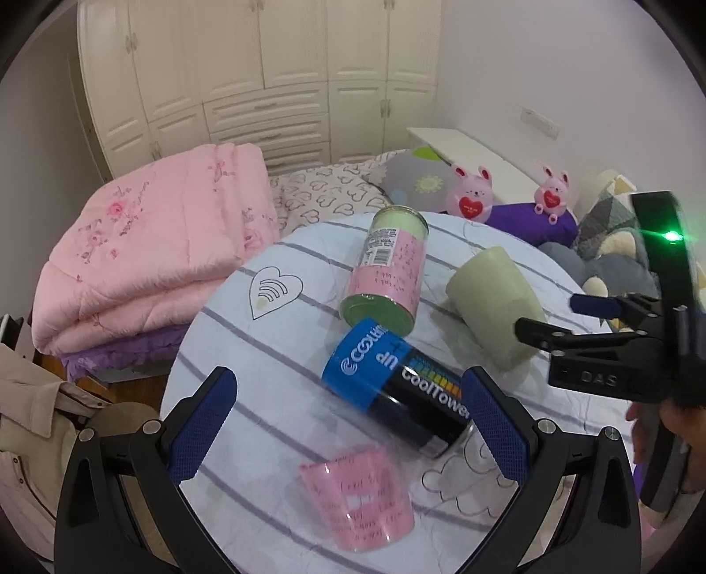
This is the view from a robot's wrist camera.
(1) Depth estimate for the spot at pixel (x=436, y=421), please.
[A] 89mm
[B] 263mm
[C] 153mm
[D] 451mm
Solution: C
(2) So how far away from us is the spot at pixel (x=357, y=523) in this picture?
[A] 114mm
[B] 52mm
Solution: A
(3) From where this photo was taken, how far away is the spot at pixel (x=312, y=94)?
[A] 2809mm
[B] 658mm
[C] 1360mm
[D] 319mm
Solution: C
(4) Depth reading at the spot at pixel (x=445, y=98)?
[A] 1434mm
[B] 1024mm
Solution: A
(5) Which is nearest the camera out of the spot at pixel (x=546, y=170) and the spot at pixel (x=188, y=118)?
[A] the spot at pixel (x=188, y=118)
[B] the spot at pixel (x=546, y=170)
Solution: B
